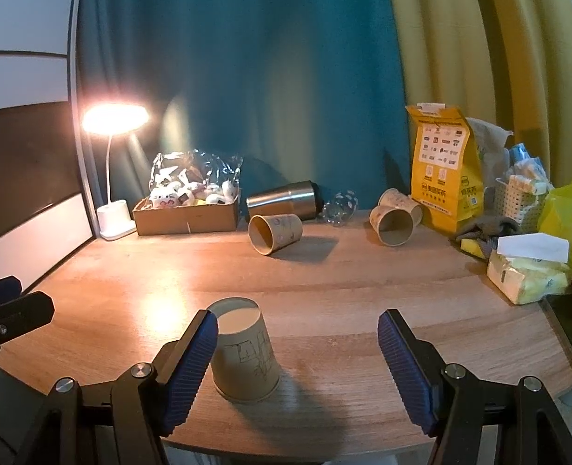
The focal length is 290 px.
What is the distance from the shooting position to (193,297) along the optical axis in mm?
401

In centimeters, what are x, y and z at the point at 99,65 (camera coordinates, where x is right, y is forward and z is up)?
(-47.2, 51.4, 41.8)

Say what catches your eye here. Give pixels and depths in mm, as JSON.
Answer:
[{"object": "tissue pack", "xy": [527, 267], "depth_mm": 284}]

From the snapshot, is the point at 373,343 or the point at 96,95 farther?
the point at 96,95

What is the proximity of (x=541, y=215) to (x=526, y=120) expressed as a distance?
1.143 feet

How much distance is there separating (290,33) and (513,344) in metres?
0.718

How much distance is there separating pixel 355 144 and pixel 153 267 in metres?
0.528

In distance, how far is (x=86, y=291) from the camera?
414 mm

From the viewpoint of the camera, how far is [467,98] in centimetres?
55.7

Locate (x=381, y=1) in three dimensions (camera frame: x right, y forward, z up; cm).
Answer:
(22.4, 50.2, 56.8)

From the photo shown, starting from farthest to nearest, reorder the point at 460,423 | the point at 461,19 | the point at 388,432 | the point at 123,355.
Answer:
the point at 461,19 → the point at 123,355 → the point at 388,432 → the point at 460,423

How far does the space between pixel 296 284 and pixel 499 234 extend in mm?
348

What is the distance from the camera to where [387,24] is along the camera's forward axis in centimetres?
53.0

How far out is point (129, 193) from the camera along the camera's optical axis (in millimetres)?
694

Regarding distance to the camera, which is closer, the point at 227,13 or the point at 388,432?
the point at 388,432

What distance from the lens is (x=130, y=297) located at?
0.400 metres

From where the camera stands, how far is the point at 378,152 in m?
0.665

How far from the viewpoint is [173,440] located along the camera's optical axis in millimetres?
188
